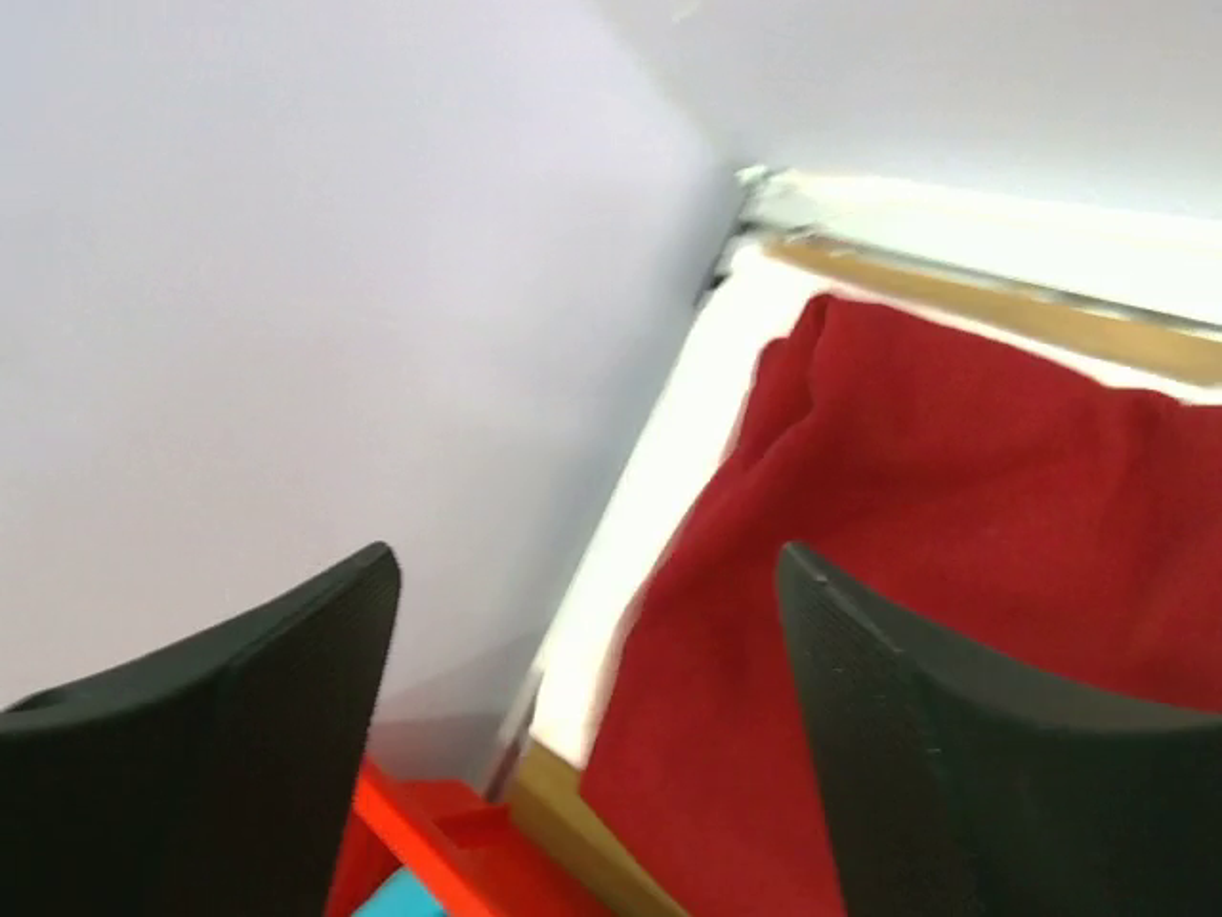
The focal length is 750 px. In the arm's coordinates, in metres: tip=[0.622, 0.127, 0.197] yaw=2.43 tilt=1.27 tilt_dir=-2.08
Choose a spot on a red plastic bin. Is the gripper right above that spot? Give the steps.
Red plastic bin: at (434, 830)
Where the gripper would land: (809, 629)
Error right in the image ~ -0.152 m
Error up in the image ~ -0.069 m
Image right, in the arm's axes = (cos(yaw), sin(yaw)) = (cos(2.43), sin(2.43)) = (-0.757, 0.653)
Image up, in the arm's axes = (-sin(yaw), cos(yaw)) = (-0.653, -0.757)
Move = error right * image right + error up * image up = -0.152 * (-0.757, 0.653) + (-0.069) * (-0.653, -0.757) = (0.160, -0.047) m
Goal = tip + move = (0.622, 0.127) + (0.160, -0.047) = (0.782, 0.080) m
Length of the move = sqrt(0.160**2 + (-0.047)**2) = 0.167 m
Lined up (within 0.02 m)? 0.167 >= 0.02, so no
